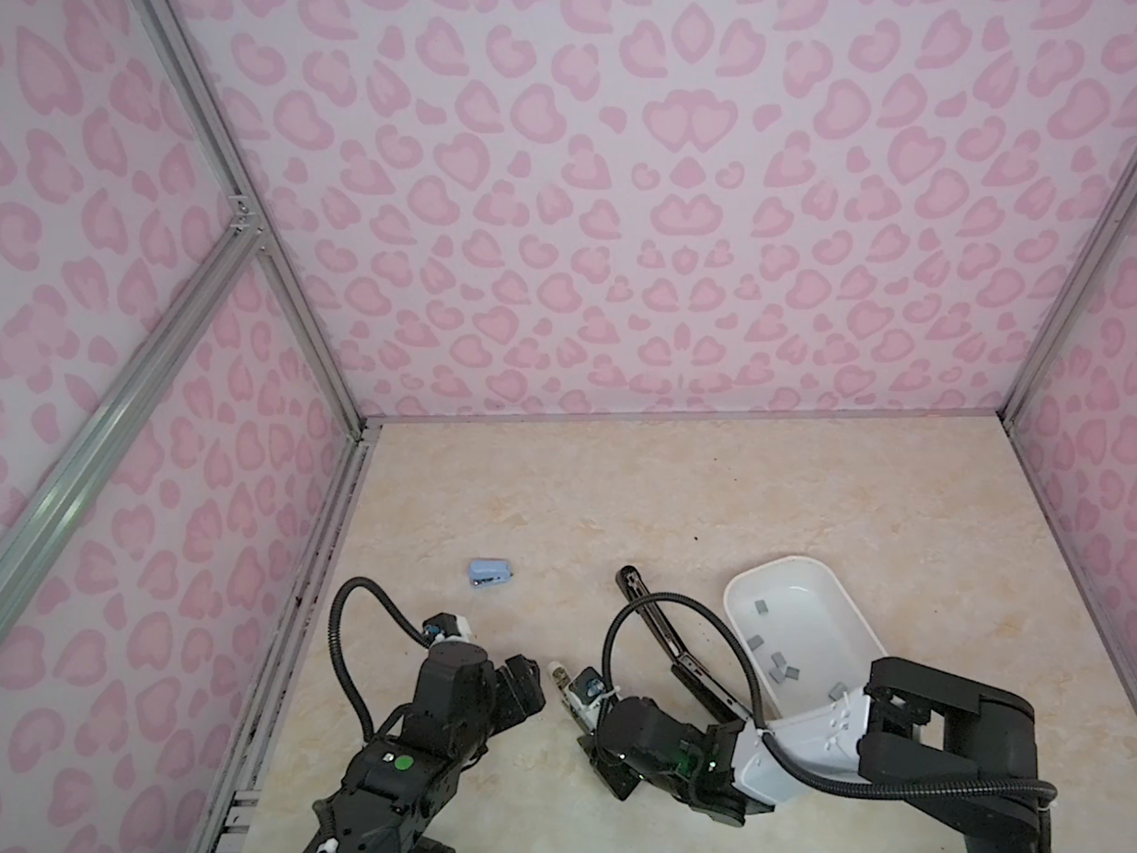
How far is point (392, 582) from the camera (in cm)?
103.1
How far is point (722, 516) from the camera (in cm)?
109.6
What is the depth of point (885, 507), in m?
1.108
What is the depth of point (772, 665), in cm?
93.1
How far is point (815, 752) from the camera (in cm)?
55.3
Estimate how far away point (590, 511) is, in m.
1.108
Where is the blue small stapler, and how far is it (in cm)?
(483, 573), 100.4 cm
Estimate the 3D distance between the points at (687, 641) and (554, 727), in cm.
20.8
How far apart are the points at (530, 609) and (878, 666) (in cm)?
58.2
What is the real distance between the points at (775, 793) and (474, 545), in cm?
62.1
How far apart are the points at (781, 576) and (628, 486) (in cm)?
31.2
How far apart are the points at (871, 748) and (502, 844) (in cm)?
50.9
